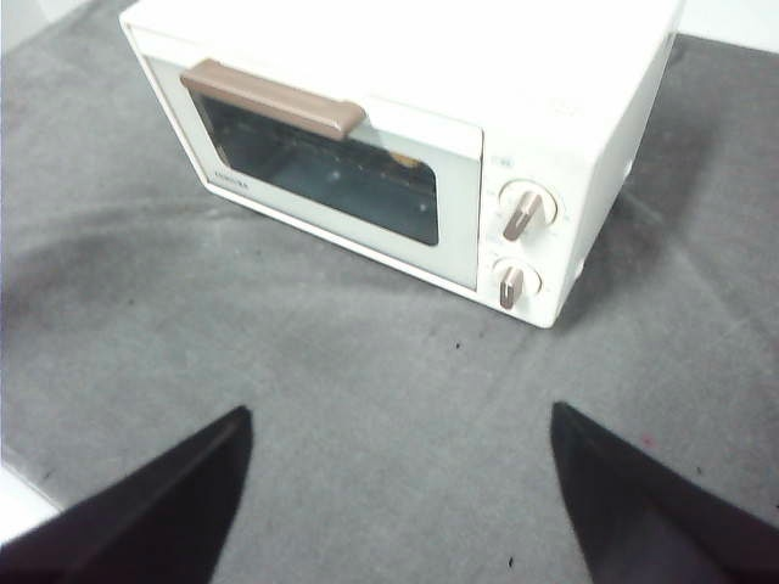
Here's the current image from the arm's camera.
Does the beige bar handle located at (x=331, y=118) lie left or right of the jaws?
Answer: left
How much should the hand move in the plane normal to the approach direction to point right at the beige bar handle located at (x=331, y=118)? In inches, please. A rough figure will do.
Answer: 2 inches left and 2 inches up
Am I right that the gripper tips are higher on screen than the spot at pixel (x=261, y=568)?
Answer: yes
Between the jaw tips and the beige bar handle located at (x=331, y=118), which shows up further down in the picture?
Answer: the jaw tips
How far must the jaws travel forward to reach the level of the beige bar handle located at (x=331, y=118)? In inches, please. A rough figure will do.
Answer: 10 inches
